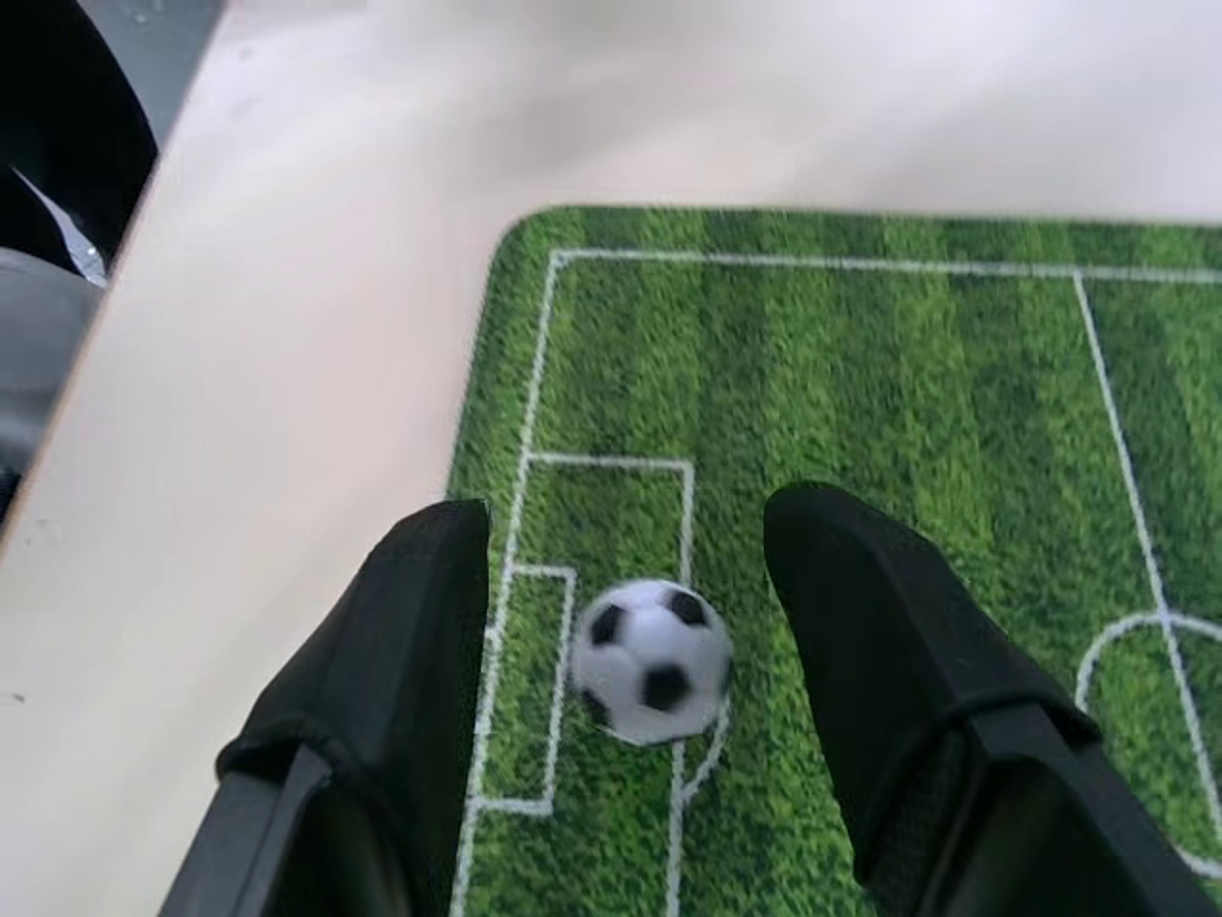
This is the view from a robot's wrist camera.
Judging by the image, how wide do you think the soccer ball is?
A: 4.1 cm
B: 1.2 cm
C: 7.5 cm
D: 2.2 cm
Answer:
D
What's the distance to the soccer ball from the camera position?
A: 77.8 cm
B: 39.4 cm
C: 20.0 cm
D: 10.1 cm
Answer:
D
